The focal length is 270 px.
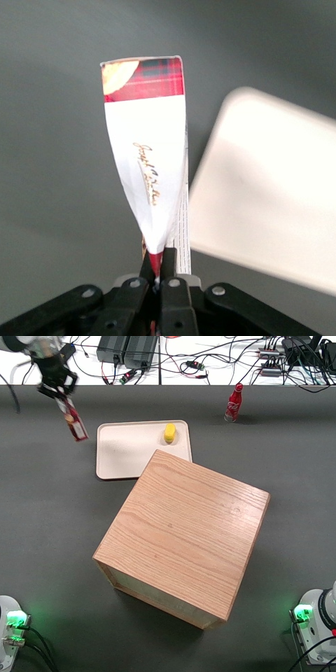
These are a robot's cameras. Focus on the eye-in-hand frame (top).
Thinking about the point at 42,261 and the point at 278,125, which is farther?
the point at 42,261

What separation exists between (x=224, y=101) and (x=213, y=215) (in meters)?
0.182

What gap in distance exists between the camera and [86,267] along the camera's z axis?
0.469 meters

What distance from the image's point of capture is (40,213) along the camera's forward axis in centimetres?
44.3

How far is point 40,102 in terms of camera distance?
0.400 meters

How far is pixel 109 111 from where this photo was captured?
0.128m

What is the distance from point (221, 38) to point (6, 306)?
57.3cm

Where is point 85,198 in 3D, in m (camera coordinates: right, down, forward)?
(-0.130, 0.049, 0.437)

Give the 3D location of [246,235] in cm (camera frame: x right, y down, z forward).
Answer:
(13.3, 11.4, 45.2)

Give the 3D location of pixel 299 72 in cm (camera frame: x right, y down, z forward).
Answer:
(18.9, -13.7, 38.1)

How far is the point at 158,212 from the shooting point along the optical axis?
0.436ft

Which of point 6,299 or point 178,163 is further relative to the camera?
point 6,299

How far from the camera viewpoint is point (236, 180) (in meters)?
0.427

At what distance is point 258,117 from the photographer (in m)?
0.400

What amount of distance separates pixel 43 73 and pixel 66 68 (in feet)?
0.111

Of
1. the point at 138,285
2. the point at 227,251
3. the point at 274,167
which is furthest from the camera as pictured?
the point at 227,251

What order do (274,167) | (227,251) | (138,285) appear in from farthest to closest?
(227,251)
(274,167)
(138,285)

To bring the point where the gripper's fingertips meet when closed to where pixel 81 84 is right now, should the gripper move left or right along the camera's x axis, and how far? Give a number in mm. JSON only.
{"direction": "left", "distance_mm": 118}

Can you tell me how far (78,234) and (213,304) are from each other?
0.393 m

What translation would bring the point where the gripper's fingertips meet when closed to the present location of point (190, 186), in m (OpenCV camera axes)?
(0.042, -0.024, 0.269)

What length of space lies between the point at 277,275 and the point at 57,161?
41.8 cm

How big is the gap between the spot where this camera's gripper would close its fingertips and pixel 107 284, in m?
0.363

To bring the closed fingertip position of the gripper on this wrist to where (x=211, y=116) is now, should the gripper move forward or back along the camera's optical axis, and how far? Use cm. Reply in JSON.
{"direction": "forward", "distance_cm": 23.8}

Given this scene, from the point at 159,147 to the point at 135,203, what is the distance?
0.098 ft

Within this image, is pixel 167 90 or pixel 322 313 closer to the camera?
pixel 167 90

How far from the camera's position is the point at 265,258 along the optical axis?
462mm

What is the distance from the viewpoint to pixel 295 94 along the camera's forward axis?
0.389m
